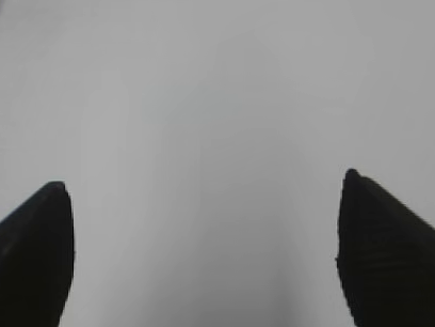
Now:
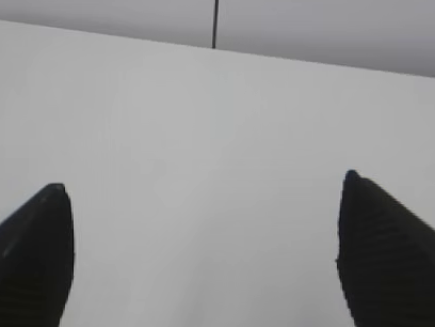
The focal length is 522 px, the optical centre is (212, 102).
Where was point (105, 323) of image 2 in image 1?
[36, 7]
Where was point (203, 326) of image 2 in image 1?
[105, 4]
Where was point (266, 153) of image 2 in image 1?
out of view
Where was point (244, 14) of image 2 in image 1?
out of view
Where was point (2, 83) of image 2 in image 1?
out of view
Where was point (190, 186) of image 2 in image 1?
out of view
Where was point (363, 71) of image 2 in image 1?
out of view
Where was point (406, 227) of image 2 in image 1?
on the gripper
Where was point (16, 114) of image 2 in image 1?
out of view
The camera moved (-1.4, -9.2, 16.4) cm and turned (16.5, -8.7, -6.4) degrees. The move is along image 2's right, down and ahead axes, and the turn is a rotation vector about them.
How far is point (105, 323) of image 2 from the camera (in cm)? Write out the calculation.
Same point in image 1: (36, 7)
Lens distortion: small
Without the rotation = (36, 7) rotated by (-16.5, 8.7, 6.4) degrees = (126, 145)
Disparity in y = 145 - 323 = -178 px
Pixels from centre = 145 - 102 = 43 px
Depth = (focal length * move down - pixels from centre * move ahead) / disparity = (522 * (-9.2) - 43 * 16.4) / (-178) = (-4802.4 - 705.2) / (-178) = -5507.6 / (-178) = 30.9 cm
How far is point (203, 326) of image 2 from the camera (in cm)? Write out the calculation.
Same point in image 1: (105, 4)
Lens distortion: small
Without the rotation = (105, 4) rotated by (-16.5, 8.7, 6.4) degrees = (190, 149)
Disparity in y = 149 - 326 = -177 px
Pixels from centre = 149 - 102 = 47 px
Depth = (focal length * move down - pixels from centre * move ahead) / disparity = (522 * (-9.2) - 47 * 16.4) / (-177) = (-4802.4 - 770.8) / (-177) = -5573.2 / (-177) = 31.5 cm
